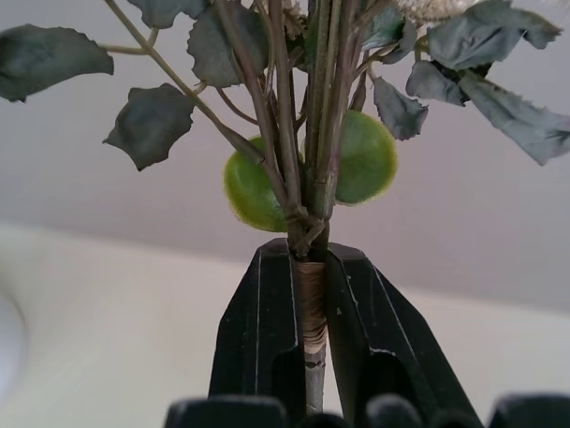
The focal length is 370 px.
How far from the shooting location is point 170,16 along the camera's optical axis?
0.086 metres

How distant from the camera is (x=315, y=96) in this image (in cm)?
8.4

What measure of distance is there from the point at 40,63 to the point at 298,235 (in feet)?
0.258

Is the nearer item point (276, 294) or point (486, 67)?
point (276, 294)

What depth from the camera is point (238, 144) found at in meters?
0.089

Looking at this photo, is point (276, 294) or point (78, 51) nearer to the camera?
point (276, 294)

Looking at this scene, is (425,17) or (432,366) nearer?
(432,366)

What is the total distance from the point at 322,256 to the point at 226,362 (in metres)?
0.040

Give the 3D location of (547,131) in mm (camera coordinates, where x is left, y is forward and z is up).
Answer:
(-64, 91, 20)

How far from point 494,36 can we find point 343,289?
72mm

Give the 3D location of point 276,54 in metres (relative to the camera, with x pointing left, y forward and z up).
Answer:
(0.002, 0.084, 0.036)

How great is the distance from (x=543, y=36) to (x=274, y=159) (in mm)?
70

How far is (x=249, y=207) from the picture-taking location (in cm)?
8.9

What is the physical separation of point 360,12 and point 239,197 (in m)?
0.051

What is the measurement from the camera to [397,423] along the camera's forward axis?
0.049 m

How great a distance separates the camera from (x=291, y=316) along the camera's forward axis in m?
0.065

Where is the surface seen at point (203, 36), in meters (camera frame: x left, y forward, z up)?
(0.019, 0.085, 0.041)

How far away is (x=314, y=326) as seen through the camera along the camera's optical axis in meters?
0.090

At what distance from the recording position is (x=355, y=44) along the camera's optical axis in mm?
83

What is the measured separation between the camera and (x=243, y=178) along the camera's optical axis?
0.089m

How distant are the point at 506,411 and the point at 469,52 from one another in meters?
0.082
